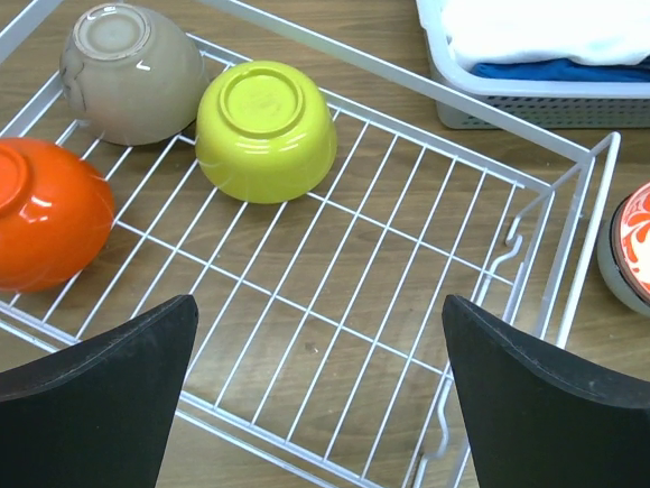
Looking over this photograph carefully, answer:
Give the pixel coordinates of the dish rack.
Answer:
[586,224]

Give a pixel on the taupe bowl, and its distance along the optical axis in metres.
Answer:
[127,73], 0.313 metres

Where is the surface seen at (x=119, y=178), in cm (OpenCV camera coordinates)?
(-18.0, -5.7, 38.9)

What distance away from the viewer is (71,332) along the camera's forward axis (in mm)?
340

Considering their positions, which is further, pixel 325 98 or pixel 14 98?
pixel 14 98

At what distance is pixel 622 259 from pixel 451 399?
16.6 cm

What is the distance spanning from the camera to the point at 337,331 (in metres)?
0.349

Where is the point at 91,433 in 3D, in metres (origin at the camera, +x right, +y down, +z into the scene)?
(-0.047, 0.039, 0.089)

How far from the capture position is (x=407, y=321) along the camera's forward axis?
359mm

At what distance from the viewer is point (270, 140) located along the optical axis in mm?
304

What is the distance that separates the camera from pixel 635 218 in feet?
1.172

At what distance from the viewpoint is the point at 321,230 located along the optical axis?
1.257 feet

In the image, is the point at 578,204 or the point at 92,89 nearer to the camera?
the point at 578,204

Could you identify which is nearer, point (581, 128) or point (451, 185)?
point (451, 185)

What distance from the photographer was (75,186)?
0.295 meters

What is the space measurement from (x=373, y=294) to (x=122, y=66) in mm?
253

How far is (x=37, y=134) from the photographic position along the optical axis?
1.306 ft

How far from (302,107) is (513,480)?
27.2 centimetres

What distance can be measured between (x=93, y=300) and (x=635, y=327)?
1.491ft
